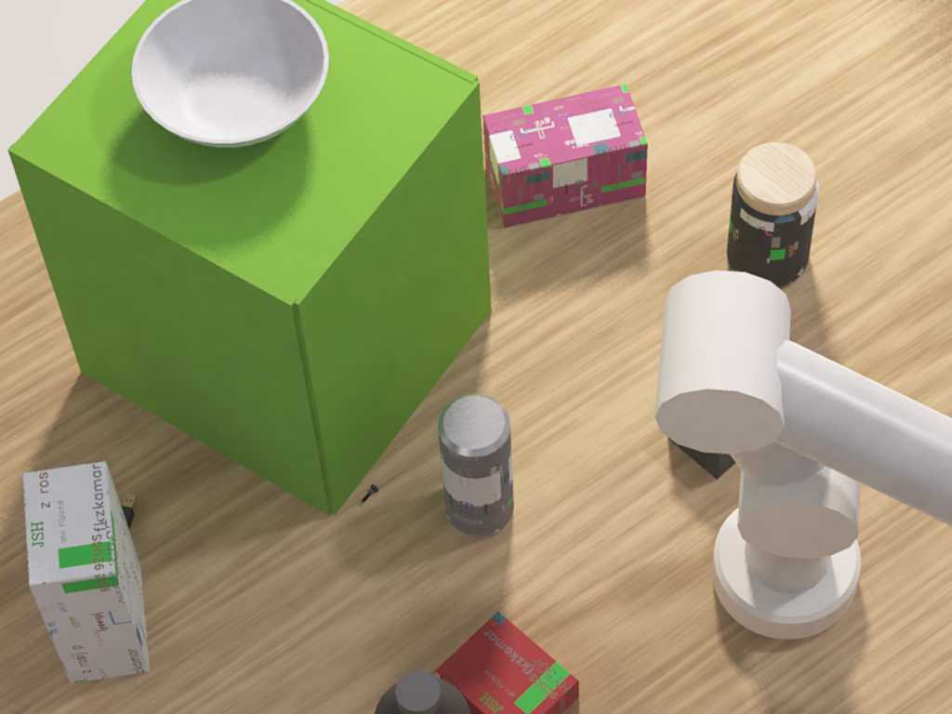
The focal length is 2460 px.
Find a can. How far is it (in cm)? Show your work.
Location: (476, 464)
Edges: (441, 466), (511, 463)
Span in the image = √((511 - 441)² + (466 - 463)²) = 70 px
Actual span ≈ 5.1 cm
Depth = focal length × actual span / span in the image = 2460 × 5.1 / 70 = 179.2 cm
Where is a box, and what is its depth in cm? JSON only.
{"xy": [85, 572], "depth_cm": 170.6}
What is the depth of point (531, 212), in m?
2.036
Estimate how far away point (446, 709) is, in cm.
167.1
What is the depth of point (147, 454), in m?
1.945
